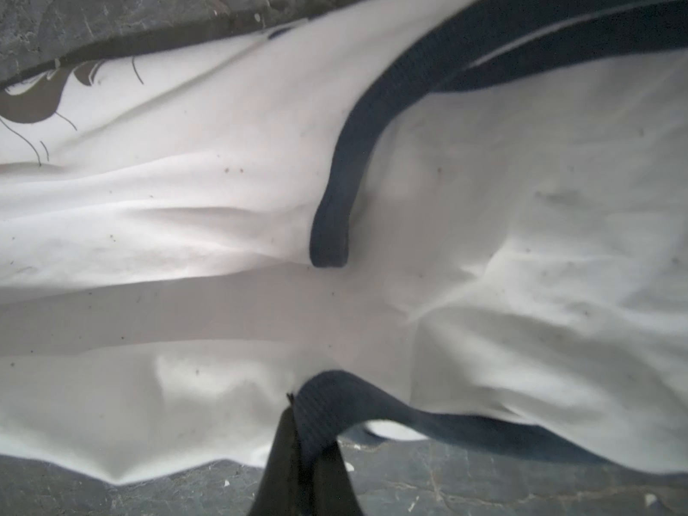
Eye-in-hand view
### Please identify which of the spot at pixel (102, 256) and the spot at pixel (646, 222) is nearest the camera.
The spot at pixel (646, 222).

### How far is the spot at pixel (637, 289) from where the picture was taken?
Around 5.5 inches.

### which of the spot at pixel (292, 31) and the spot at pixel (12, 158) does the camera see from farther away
The spot at pixel (12, 158).

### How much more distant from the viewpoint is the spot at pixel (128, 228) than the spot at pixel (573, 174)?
Around 1.1 inches.

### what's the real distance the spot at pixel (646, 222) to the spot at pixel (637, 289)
Around 1.1 inches.

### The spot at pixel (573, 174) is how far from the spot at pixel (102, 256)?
Around 10.4 inches.

